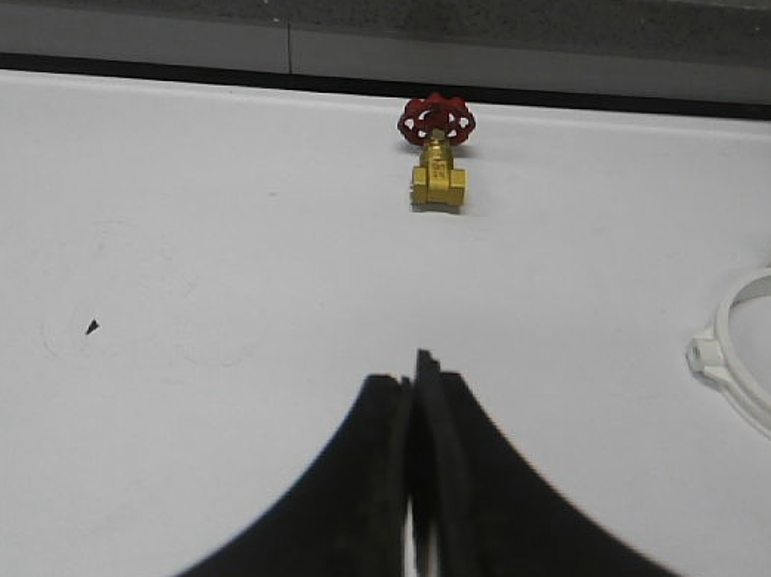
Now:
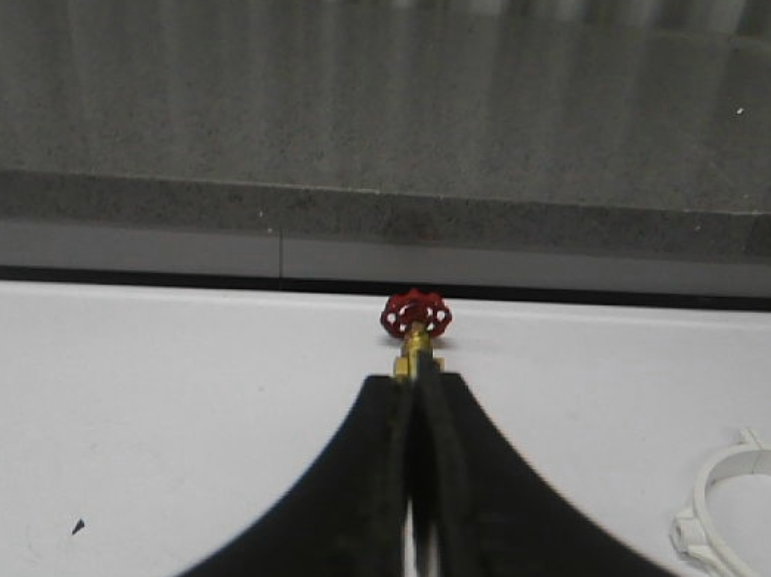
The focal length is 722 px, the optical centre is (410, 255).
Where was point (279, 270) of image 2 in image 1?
[288, 66]
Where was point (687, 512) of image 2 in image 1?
[707, 334]
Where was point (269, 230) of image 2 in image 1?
[275, 20]
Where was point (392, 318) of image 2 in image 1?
[410, 123]
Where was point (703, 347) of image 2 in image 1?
[743, 162]
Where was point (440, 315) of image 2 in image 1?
[463, 121]
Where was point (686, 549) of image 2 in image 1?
[701, 369]
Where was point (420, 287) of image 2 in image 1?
[442, 89]
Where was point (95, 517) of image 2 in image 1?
[108, 318]
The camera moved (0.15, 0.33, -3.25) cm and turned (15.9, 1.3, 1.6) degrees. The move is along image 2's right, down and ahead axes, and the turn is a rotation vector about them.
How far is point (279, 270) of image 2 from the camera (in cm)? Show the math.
Same point in image 1: (288, 66)
Lens distortion: small
Corrected for the turn = (288, 66) rotated by (-15.9, -1.3, -1.6) degrees = (273, 274)
Shift in x = 273 - 279 = -6 px, too small to triangulate
Depth by eye ≈ 59.5 cm
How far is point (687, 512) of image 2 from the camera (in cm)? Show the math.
Same point in image 1: (707, 334)
Lens distortion: small
Corrected for the turn = (707, 334) rotated by (-15.9, -1.3, -1.6) degrees = (713, 538)
Shift in x = 713 - 687 = 26 px
Pixels from centre = 713 - 410 = 303 px
Depth = (focal length × move right - pixels from centre × move ahead) / shift = (722 × 0.15 - 303 × (-3.25)) / 26 = (108.3 - (-984.75)) / 26 = 1093.05 / 26 = 42.0 cm
